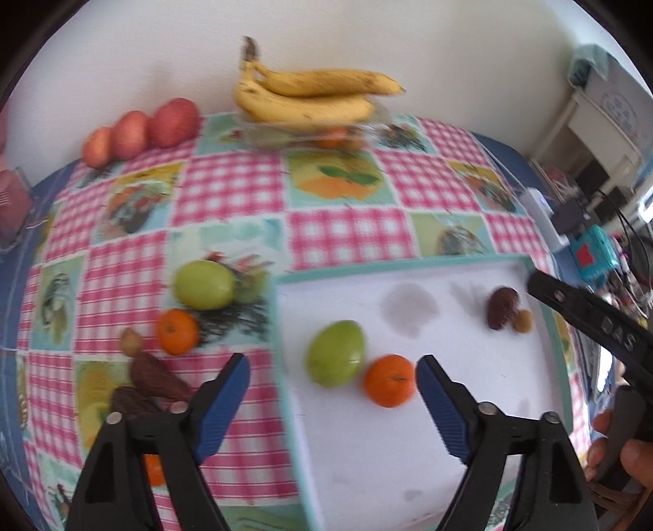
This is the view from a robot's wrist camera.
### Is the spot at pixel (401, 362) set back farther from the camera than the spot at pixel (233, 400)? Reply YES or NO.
YES.

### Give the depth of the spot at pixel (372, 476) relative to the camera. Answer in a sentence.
The distance between the lens and the spot at pixel (372, 476) is 15.1 centimeters.

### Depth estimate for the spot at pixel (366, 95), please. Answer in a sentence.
The range from the camera to the spot at pixel (366, 95) is 25.6 centimeters.

